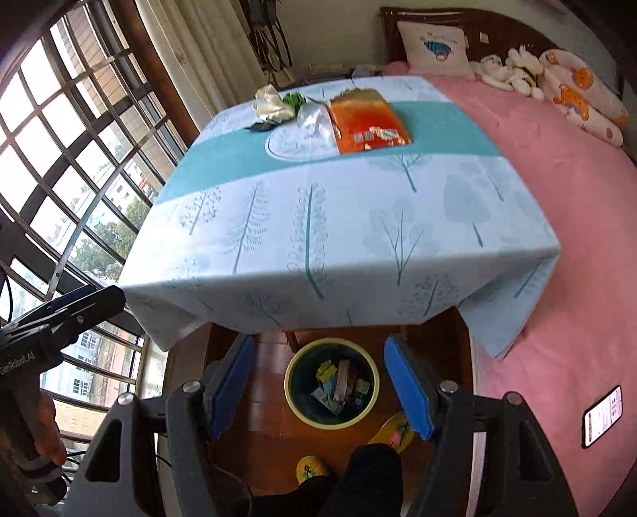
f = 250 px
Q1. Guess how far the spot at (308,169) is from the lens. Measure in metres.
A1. It's roughly 0.331 metres from the lens.

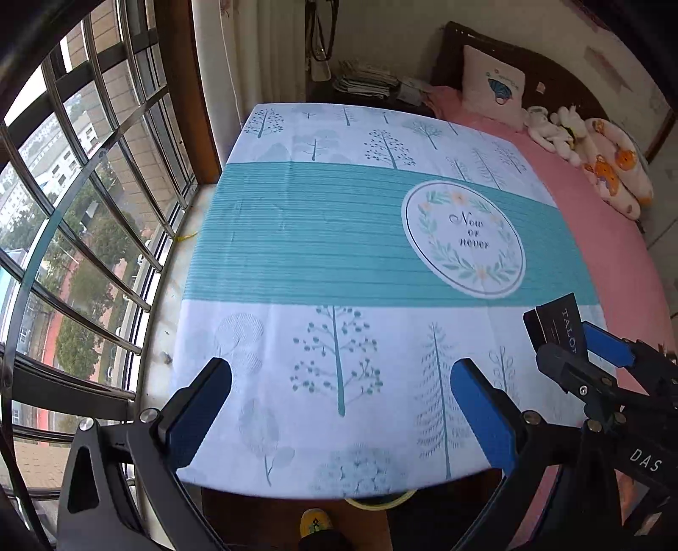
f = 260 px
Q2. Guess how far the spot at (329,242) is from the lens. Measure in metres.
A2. It's roughly 0.295 metres from the lens.

